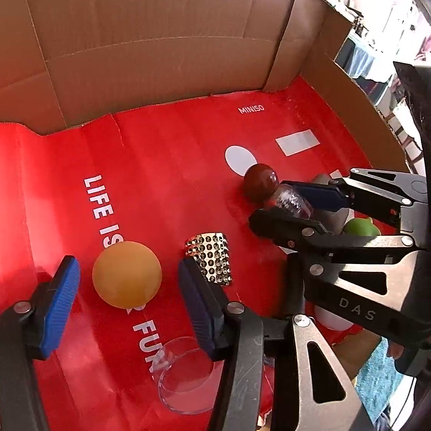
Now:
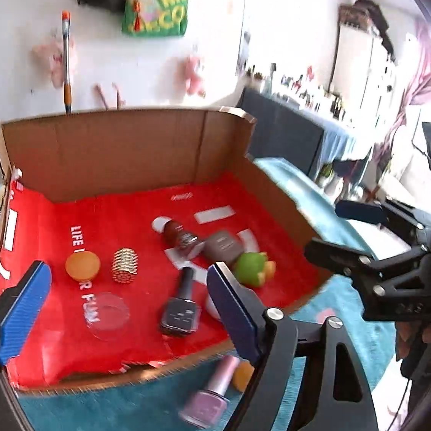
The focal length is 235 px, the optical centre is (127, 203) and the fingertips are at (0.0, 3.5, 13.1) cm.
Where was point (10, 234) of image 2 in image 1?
out of view
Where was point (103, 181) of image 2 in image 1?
[129, 83]
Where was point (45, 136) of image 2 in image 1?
[6, 15]
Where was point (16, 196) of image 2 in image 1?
out of view
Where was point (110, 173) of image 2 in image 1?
[142, 68]
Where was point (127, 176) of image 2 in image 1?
[171, 72]
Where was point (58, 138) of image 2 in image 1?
[34, 10]
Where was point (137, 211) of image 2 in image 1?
[193, 135]
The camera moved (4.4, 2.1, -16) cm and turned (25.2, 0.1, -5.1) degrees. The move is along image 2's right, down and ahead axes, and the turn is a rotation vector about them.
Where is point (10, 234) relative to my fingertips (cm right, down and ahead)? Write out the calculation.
Match in image 1: out of view, so can't triangulate
Estimated depth ≈ 25.3 cm
Right of the camera ≈ -13.8 cm
Down from the camera ≈ 3.8 cm
From the fingertips = (right, down, depth) - fingertips = (-13.8, 3.8, 25.3) - (0.0, 3.5, 13.1) = (-13.8, 0.3, 12.2) cm
Is that point where the fingertips would close? no
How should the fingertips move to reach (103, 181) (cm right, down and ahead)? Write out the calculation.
Match in image 1: (129, 83)
Lens distortion: large, but it mostly cancels out here
Without the rotation = (129, 83) rotated by (-25.2, -0.1, 5.1) degrees = (134, 196)
Disparity in x = 134 - 103 = 31 px
Pixels from centre = 134 - 127 = 7 px
Depth = (focal length * move right - pixels from centre * move ahead) / disparity = (235 * 4.4 - 7 * (-16)) / 31 = (1034 - (-112)) / 31 = 1146 / 31 = 37.0 cm
Right of the camera = (x - centre x) * depth / focal length = (103 - 127) * 37.0 / 235 = -3.8 cm
Down from the camera = (y - centre y) * depth / focal length = (181 - 203) * 37.0 / 235 = -3.5 cm
From the fingertips = (right, down, depth) - fingertips = (-3.8, -3.5, 37.0) - (0.0, 3.5, 13.1) = (-3.8, -7.0, 23.9) cm
Is that point where the fingertips would close? no
